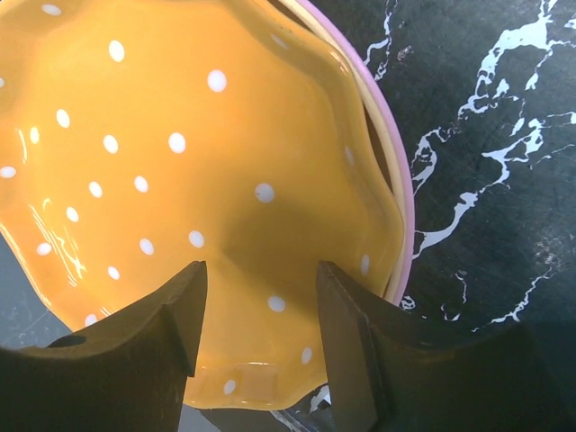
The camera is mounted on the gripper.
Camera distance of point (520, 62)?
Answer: 5.2 inches.
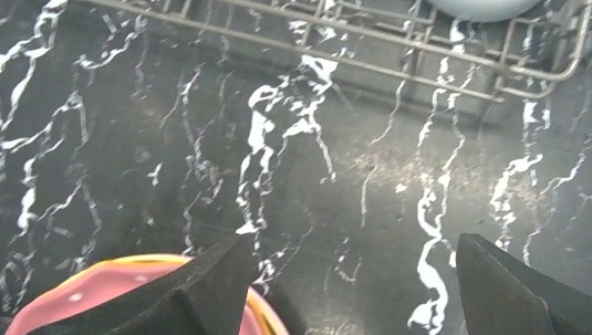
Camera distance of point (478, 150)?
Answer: 13.2 inches.
